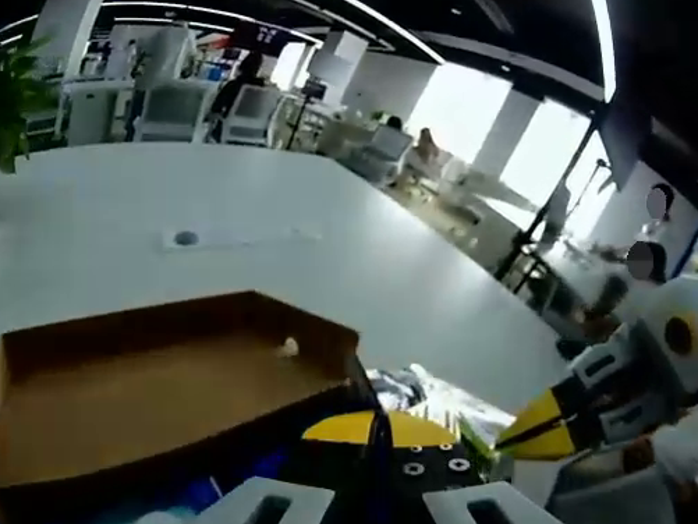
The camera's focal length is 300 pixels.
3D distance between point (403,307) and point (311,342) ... 25.9 centimetres
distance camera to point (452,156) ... 406.0 centimetres
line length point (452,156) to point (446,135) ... 54.4 centimetres
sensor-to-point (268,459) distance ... 17.2 centimetres
